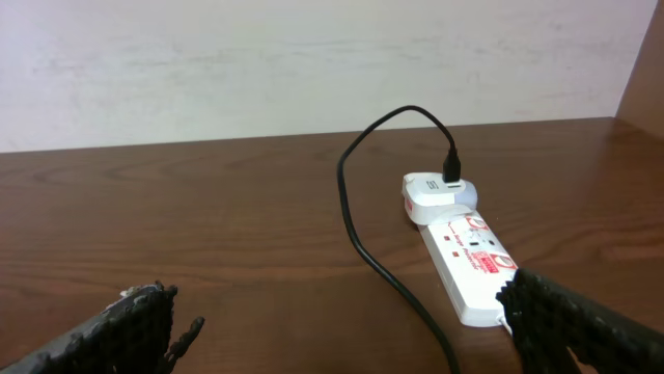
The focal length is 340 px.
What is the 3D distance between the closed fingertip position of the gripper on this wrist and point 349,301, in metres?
0.215

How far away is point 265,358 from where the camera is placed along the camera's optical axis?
25.6 cm

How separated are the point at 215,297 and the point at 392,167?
30.6 cm

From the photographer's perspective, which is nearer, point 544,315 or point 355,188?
point 544,315

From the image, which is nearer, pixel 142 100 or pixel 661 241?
pixel 661 241

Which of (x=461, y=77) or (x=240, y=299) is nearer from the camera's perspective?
(x=240, y=299)

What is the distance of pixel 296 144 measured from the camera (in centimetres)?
58.5

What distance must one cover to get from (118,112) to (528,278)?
0.660 m

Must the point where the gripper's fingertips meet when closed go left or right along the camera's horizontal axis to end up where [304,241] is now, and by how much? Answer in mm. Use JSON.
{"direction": "left", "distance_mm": 27}

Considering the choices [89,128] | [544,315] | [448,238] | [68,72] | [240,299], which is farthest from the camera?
[89,128]

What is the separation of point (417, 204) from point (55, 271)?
0.379 metres

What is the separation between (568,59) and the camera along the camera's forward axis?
0.573 m

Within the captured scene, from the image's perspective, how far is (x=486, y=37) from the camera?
548mm

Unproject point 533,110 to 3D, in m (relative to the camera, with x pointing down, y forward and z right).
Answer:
(-0.139, 0.621, 0.380)

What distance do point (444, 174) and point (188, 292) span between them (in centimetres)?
28.0

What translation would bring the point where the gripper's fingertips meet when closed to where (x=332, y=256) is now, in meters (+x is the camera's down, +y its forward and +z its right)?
(0.038, 0.253, 0.004)

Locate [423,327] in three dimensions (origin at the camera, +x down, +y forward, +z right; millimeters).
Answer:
(116, 272, 77)

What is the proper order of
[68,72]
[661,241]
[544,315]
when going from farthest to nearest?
[68,72]
[661,241]
[544,315]

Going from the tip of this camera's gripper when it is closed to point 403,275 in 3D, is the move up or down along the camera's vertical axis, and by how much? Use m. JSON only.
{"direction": "down", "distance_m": 0.051}

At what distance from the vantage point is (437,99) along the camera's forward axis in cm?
60.1

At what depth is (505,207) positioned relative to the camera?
408mm

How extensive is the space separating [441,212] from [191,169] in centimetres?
37.6

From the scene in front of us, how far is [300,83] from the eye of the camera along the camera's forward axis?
57.3 centimetres

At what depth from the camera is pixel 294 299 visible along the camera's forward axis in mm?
303

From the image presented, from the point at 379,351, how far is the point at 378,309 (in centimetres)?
4.0

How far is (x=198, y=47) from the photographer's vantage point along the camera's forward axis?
1.739 ft

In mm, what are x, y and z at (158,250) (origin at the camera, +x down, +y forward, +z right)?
(71, 366, -187)
